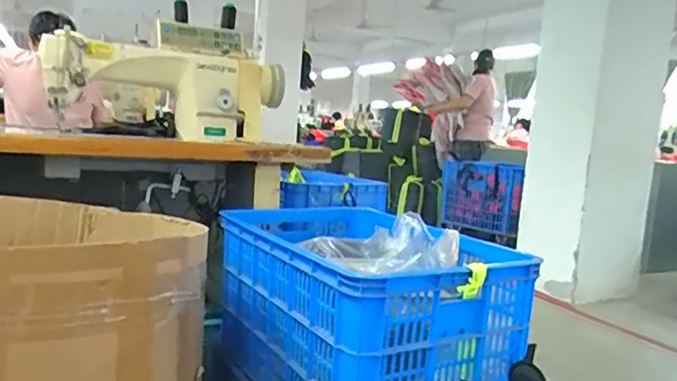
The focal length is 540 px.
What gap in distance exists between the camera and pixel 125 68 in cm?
137.4

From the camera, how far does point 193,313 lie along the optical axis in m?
0.775

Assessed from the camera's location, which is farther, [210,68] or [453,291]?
[210,68]

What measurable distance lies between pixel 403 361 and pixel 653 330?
1977mm

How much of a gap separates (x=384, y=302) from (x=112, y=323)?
0.358 metres

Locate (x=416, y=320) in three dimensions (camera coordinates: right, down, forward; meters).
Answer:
(0.121, 0.201, 0.835)

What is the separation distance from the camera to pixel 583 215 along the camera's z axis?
8.698 feet

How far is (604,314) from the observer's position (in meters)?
2.637

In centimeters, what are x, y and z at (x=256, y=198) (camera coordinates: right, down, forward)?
(-19.8, 1.8, 131.4)

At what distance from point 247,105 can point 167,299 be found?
2.504 ft

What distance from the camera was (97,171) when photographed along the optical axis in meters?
1.254

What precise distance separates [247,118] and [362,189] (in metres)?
0.636

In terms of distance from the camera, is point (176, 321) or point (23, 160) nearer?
point (176, 321)

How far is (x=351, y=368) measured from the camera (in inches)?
31.13

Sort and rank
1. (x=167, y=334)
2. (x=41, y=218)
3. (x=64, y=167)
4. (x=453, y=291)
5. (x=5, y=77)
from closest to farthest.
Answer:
1. (x=167, y=334)
2. (x=453, y=291)
3. (x=41, y=218)
4. (x=64, y=167)
5. (x=5, y=77)

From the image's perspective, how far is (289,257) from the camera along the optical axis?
3.030 feet

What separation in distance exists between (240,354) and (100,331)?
0.535 m

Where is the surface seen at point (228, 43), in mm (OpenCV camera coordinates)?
(-295, -396, 1454)

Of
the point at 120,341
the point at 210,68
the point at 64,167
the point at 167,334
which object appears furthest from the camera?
the point at 210,68

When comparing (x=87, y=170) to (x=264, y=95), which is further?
(x=264, y=95)

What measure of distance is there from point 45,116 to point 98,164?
1.160 meters

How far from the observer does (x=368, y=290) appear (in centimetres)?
77.0

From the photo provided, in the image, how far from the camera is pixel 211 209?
1.609m
